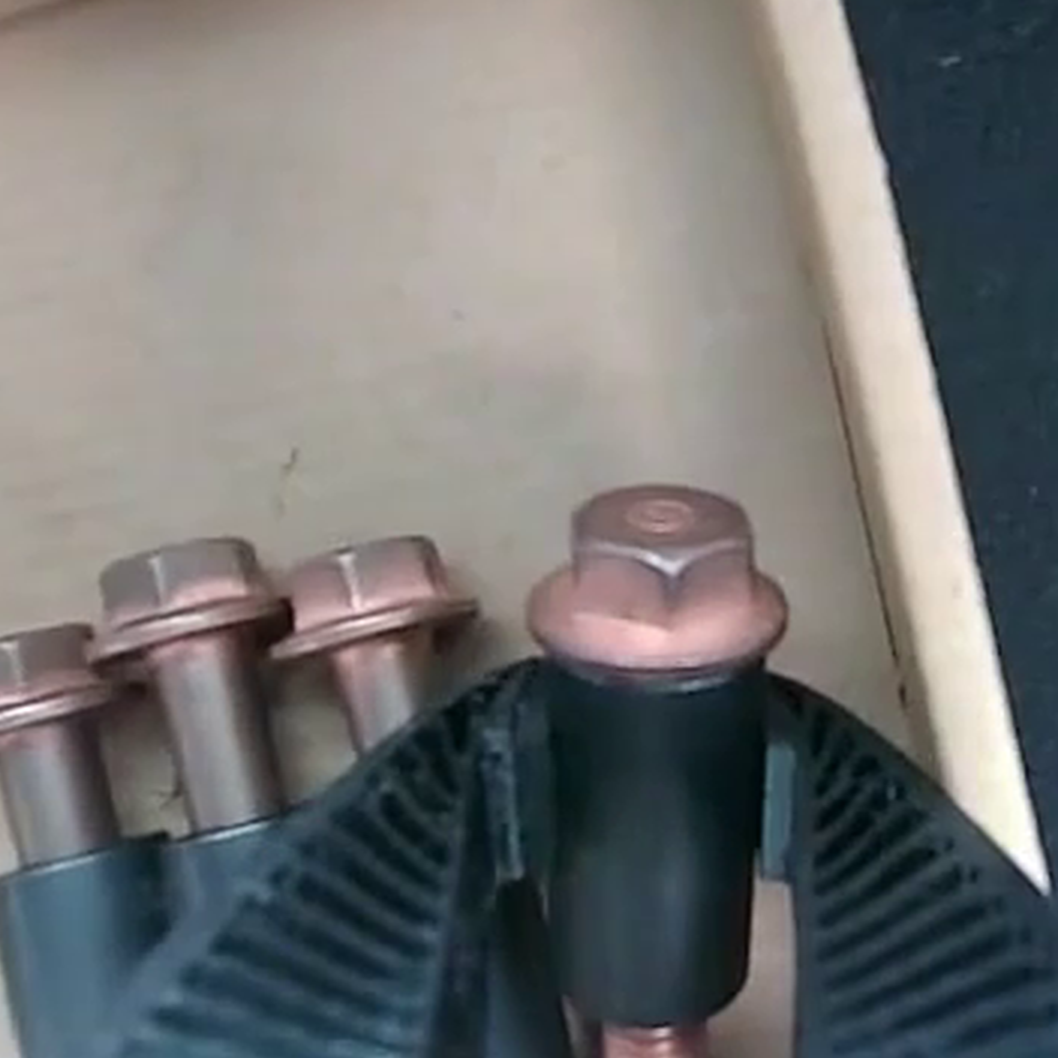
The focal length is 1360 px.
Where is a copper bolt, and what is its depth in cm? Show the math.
Pixel: (190, 608)
Opposite edges: (189, 542), (189, 822)
Apparent span = 822 - 542 = 280 px
Real span ≈ 3.0 cm
Distance = focal length · real span / apparent span = 1360 · 3.0 / 280 = 14.6 cm
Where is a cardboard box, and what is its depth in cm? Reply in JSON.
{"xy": [443, 211], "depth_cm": 15.8}
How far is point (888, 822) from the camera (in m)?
0.10
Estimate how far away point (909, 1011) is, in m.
0.09
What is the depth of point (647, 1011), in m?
0.12
